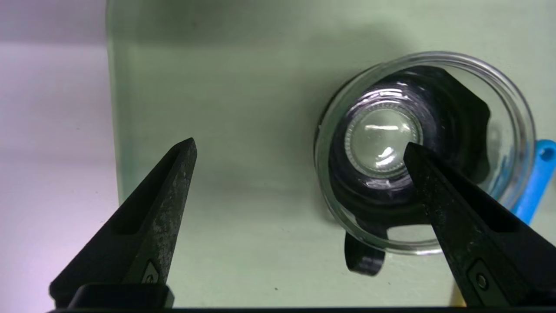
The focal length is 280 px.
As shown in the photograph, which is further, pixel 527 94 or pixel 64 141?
pixel 64 141

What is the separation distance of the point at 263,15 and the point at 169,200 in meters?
0.10

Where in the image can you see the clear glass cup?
(378, 139)

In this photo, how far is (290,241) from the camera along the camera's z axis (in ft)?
0.55

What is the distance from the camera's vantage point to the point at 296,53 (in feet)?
0.47

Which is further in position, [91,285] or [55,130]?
[55,130]

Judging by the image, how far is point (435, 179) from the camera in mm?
97

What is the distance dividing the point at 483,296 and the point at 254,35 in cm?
13.9

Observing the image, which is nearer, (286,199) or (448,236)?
(448,236)

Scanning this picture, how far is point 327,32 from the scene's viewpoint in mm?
141

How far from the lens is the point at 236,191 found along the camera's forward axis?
162mm

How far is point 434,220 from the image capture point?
0.10 metres

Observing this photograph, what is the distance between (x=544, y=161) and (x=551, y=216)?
51 millimetres

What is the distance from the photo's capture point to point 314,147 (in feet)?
0.51

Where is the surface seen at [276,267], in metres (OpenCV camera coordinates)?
(-0.001, 0.066, 0.171)

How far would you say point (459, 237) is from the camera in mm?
84

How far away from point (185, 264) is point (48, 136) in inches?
4.35

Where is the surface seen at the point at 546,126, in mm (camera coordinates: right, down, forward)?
(141, -17, 145)
